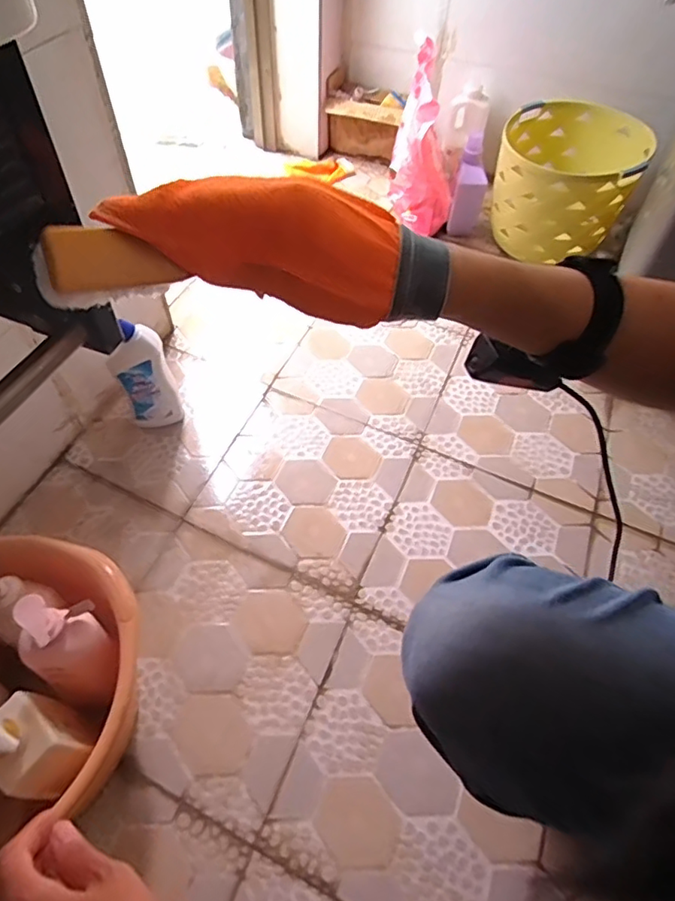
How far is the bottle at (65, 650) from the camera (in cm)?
64.9
